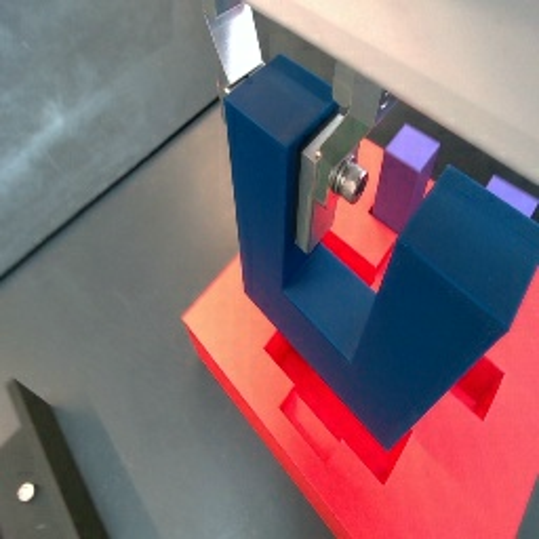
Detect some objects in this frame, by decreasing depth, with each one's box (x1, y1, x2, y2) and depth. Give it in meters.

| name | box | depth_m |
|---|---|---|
| black metal bracket | [0, 381, 107, 539] | 0.257 |
| purple block | [373, 124, 440, 234] | 0.244 |
| red board with slots | [183, 141, 539, 539] | 0.199 |

